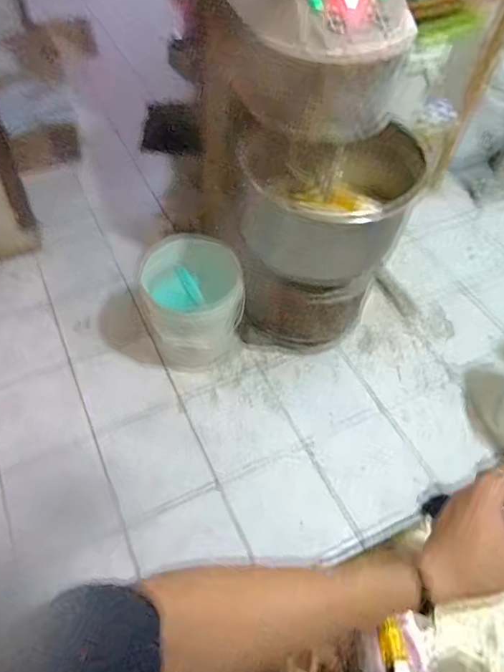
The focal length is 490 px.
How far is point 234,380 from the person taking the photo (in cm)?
176.9

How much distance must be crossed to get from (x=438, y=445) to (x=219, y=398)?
0.737m

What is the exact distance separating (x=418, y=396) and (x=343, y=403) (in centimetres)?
27.0

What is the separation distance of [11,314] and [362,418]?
143.9cm

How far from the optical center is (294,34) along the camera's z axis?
1.195 metres

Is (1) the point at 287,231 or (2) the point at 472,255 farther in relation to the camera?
(2) the point at 472,255

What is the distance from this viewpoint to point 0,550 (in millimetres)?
1432

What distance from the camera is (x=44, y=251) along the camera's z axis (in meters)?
2.009

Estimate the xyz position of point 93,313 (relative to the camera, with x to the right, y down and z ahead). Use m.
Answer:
(-0.645, -0.093, 1.905)

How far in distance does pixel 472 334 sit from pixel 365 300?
1.488 feet

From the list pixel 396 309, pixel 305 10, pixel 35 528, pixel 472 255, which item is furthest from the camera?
pixel 472 255

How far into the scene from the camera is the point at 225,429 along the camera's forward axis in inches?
67.64

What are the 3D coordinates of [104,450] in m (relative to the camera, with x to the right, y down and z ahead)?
(-0.504, 0.385, 1.628)

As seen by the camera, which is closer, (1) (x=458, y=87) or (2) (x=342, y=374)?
(2) (x=342, y=374)

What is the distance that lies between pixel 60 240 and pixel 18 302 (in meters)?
0.322

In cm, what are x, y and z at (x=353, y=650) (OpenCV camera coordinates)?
(11.5, 36.8, 62.1)

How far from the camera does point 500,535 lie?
1.363 feet

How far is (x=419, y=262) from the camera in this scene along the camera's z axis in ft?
7.667

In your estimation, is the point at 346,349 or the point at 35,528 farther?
the point at 346,349

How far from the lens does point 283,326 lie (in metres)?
1.764

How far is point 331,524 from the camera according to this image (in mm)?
1501

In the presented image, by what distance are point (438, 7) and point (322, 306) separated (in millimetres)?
1138

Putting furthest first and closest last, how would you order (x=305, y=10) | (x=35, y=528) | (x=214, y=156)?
1. (x=214, y=156)
2. (x=35, y=528)
3. (x=305, y=10)
